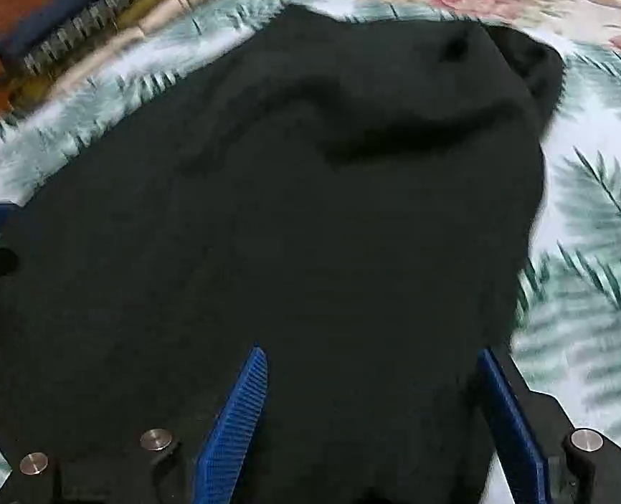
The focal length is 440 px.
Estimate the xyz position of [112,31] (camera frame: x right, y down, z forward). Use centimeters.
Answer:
(-26.4, -28.0, 50.8)

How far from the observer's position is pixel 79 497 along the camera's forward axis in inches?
2.68

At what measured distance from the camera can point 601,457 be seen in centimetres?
6.4

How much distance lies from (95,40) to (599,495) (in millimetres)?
628

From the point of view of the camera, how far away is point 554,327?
0.160 m

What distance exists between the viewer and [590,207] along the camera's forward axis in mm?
194

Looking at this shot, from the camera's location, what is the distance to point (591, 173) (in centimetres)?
20.9

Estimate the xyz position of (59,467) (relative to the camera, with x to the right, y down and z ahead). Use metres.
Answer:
(-0.051, 0.042, 0.075)

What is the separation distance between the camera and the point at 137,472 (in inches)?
2.76

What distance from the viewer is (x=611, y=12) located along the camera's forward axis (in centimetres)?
110.5

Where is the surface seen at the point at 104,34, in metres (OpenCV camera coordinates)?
(-0.272, -0.274, 0.502)

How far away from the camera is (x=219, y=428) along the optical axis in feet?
0.284

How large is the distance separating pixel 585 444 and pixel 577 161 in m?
0.195

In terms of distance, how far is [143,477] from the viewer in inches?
2.71
